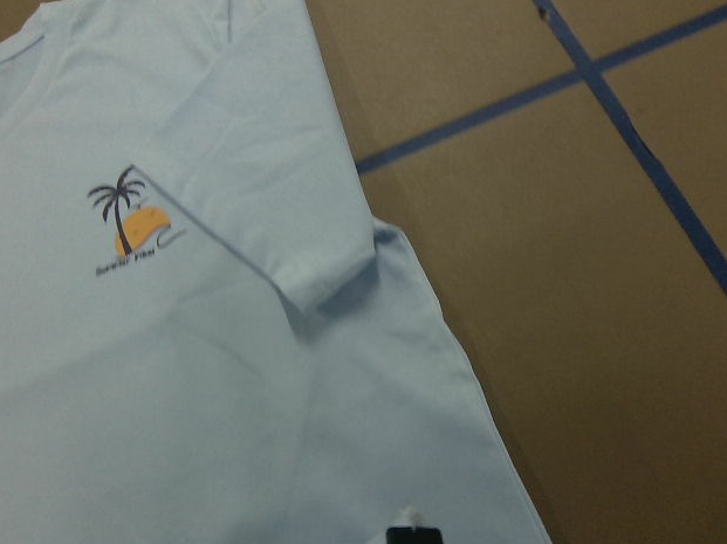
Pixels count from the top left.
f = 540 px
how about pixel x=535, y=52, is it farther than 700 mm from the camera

no

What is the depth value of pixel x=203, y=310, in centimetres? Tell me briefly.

Pixel x=203, y=310 is at a depth of 31.4 cm.

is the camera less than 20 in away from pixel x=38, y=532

yes

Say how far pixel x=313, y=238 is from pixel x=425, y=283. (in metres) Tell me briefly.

The Euclidean distance from pixel x=313, y=238 to pixel x=425, y=283 measures 0.069 m.

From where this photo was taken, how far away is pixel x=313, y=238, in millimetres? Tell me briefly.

From the viewpoint of this photo, pixel x=313, y=238 is 310 mm away.

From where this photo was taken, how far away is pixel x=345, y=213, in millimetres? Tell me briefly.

Pixel x=345, y=213 sits 310 mm from the camera.

